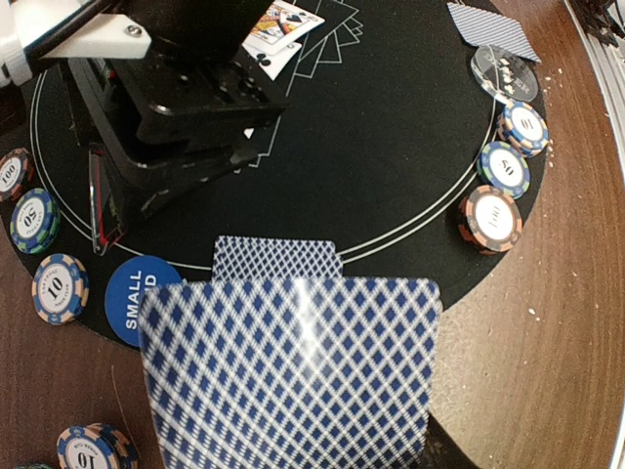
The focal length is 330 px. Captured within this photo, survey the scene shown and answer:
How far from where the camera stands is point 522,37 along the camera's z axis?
0.24 metres

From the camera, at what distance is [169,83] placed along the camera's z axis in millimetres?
82

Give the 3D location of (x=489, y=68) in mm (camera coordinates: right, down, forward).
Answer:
(133, -138, 211)

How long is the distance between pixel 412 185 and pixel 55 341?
23.4 cm

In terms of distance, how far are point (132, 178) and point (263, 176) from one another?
0.09 m

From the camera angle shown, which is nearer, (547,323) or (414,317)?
(414,317)

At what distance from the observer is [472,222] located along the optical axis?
0.549 feet

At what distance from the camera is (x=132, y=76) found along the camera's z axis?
7.5 centimetres

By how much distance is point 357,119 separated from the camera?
191 millimetres

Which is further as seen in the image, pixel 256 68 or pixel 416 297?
pixel 256 68

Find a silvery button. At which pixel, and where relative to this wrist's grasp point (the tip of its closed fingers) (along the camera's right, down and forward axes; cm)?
(503, 73), offset (14.5, -19.0, 11.9)

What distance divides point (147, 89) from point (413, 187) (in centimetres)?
14.8

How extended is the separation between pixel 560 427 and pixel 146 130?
0.27 metres

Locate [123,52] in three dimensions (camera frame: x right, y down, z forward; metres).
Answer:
(-0.059, -0.057, 0.074)

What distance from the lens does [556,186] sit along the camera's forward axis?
0.20 m

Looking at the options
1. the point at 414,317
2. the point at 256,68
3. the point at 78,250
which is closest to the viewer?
the point at 414,317

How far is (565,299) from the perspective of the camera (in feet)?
0.59

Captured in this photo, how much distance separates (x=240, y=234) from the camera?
0.553 feet
